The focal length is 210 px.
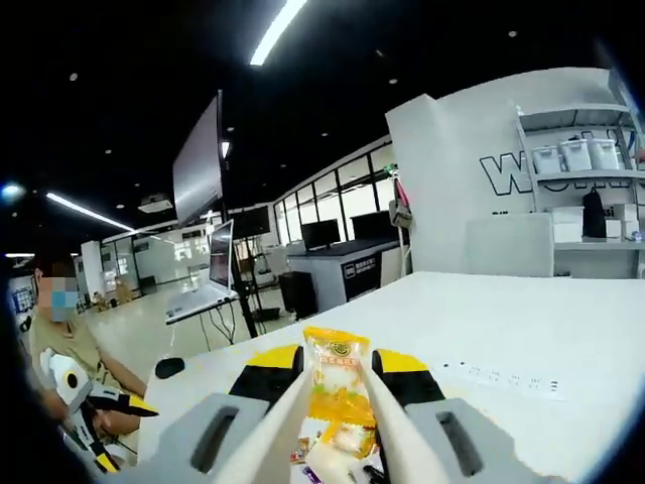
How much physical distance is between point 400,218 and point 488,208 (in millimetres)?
1078

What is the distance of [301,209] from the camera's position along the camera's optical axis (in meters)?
5.21

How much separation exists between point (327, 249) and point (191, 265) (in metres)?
4.10

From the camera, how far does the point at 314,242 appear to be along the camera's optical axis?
2882 mm

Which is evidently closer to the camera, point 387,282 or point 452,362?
point 452,362

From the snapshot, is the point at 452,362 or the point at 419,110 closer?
the point at 452,362

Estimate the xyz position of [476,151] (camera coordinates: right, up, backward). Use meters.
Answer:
(1.616, 1.158, -1.834)

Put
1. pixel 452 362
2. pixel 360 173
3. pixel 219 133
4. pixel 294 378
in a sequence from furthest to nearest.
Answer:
pixel 360 173
pixel 219 133
pixel 452 362
pixel 294 378

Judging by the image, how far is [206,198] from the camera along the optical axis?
55.5 cm

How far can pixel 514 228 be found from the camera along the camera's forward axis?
25.97 inches

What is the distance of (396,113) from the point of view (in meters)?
2.31

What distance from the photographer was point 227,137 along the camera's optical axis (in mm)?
2339

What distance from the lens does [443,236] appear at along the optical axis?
7.397 feet

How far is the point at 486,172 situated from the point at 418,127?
38.76 inches

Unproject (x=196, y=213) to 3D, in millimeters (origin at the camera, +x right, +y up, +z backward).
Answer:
(-500, 143, -639)

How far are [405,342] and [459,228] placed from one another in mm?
2138

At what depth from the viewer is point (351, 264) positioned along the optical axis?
7.411 feet
